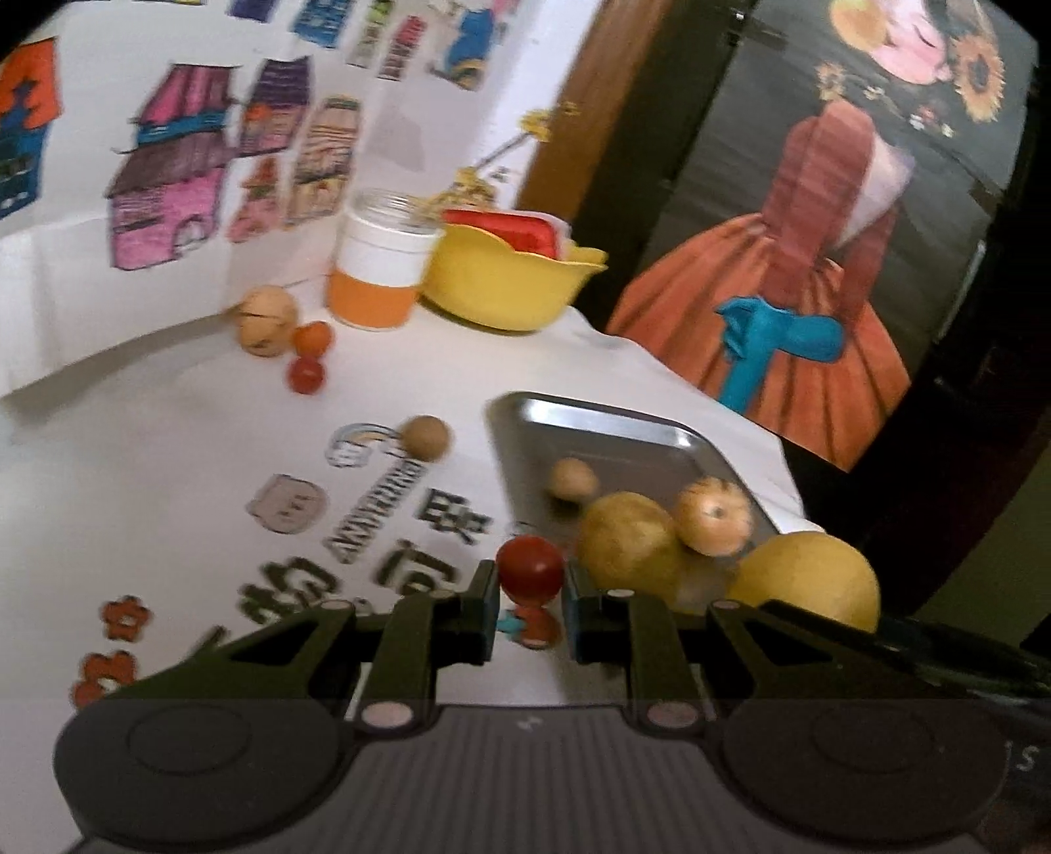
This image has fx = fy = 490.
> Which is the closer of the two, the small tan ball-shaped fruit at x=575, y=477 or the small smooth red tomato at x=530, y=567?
the small smooth red tomato
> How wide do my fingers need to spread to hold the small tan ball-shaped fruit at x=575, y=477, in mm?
31 mm
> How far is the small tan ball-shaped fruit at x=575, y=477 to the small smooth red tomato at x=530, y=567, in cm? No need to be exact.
15 cm
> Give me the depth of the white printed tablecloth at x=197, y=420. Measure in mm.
228 mm
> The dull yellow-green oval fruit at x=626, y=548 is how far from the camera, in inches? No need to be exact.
9 in
